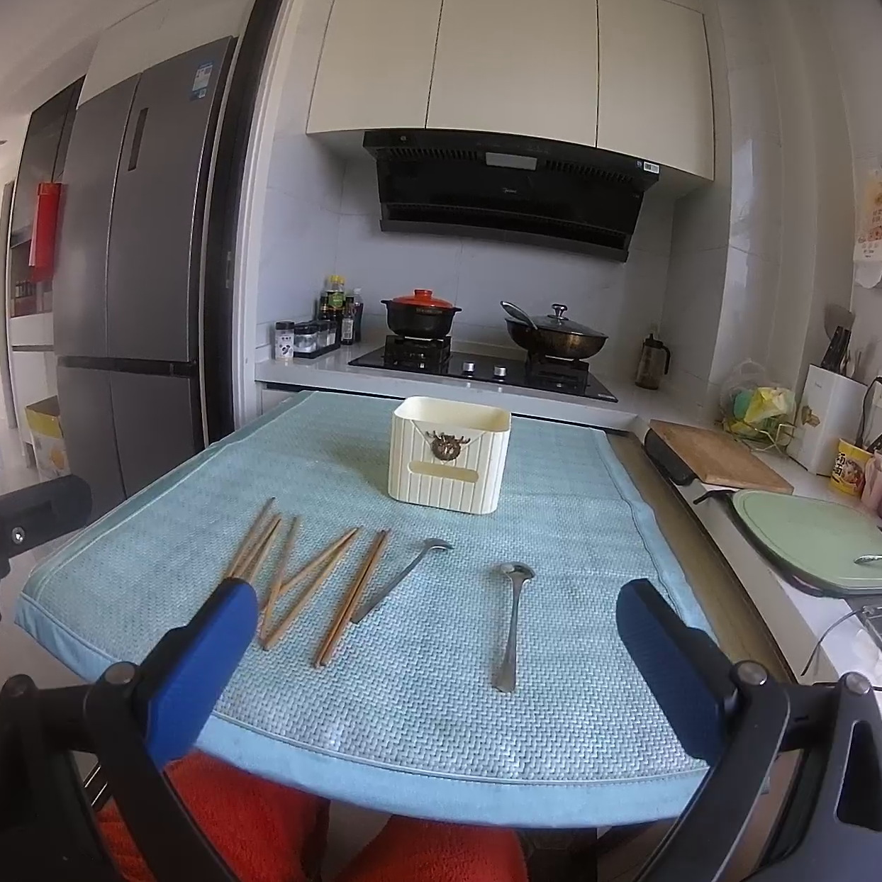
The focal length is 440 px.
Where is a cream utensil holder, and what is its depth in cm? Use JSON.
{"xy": [447, 448], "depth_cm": 58.5}
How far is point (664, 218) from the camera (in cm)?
130.7
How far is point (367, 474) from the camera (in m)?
0.704
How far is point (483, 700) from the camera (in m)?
0.316
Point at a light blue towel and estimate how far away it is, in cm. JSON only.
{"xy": [404, 727], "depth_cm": 28.5}
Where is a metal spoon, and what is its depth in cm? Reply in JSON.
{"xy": [518, 573], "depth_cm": 49.1}
